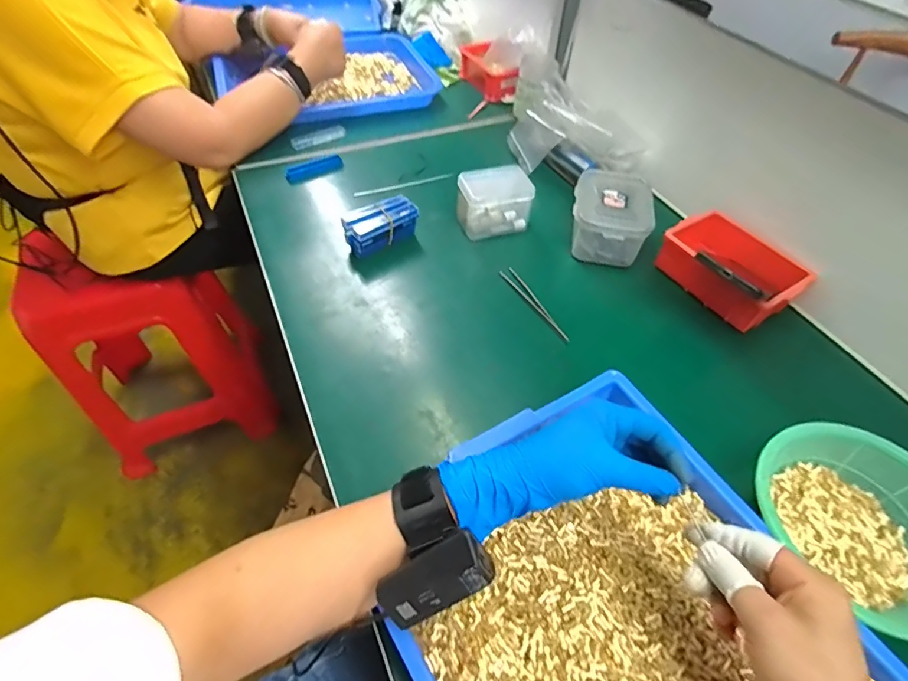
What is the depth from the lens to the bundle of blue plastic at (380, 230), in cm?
61.5
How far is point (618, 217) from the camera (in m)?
0.60
